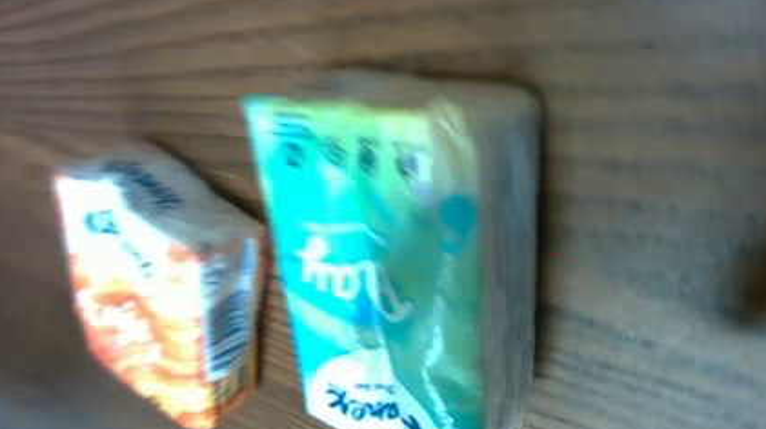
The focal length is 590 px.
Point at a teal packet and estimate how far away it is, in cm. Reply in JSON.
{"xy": [395, 153], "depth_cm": 9.3}
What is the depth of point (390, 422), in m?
0.119
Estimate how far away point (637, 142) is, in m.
0.101
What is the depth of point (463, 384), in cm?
10.7
